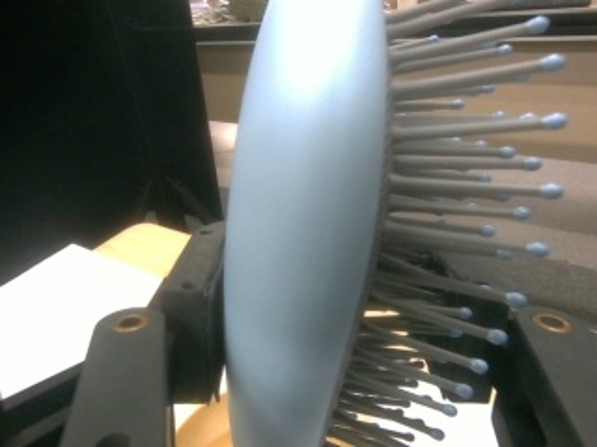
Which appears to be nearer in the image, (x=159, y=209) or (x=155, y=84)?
(x=155, y=84)

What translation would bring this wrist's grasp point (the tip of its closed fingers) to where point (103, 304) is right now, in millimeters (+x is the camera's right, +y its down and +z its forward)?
(-195, 73, 275)

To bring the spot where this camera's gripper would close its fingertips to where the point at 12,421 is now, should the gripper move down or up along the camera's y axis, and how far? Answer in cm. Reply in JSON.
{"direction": "down", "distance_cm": 2.3}

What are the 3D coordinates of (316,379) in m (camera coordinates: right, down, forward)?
(0.003, 0.025, 0.064)

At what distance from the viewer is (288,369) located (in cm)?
6.4

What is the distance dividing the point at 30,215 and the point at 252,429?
1.329m

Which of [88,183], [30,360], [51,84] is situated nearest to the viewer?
[30,360]

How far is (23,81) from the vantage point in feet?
3.494

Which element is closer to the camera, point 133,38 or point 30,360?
point 30,360

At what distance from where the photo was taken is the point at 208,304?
74 mm

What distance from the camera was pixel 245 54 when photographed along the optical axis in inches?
66.58

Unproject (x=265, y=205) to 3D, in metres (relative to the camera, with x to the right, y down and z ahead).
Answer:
(-0.005, -0.003, 0.060)

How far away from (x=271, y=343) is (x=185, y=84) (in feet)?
4.205

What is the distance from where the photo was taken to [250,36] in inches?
45.99

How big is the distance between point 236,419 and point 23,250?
4.388 ft

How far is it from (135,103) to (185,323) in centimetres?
137.2

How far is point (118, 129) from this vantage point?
1.346 m

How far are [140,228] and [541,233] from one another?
4.761 feet

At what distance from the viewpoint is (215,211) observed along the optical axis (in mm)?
1452

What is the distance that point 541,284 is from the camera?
1.326 metres

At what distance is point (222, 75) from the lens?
179.4 cm

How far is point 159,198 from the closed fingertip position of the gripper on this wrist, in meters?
1.437

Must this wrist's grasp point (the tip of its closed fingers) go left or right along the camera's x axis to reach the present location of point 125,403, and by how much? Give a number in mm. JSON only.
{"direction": "left", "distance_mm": 27}

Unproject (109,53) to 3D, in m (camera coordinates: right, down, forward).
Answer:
(-0.576, -0.519, 1.202)

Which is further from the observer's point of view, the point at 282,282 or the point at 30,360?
the point at 30,360

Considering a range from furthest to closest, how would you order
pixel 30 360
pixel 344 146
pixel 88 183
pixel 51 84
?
pixel 88 183, pixel 51 84, pixel 30 360, pixel 344 146
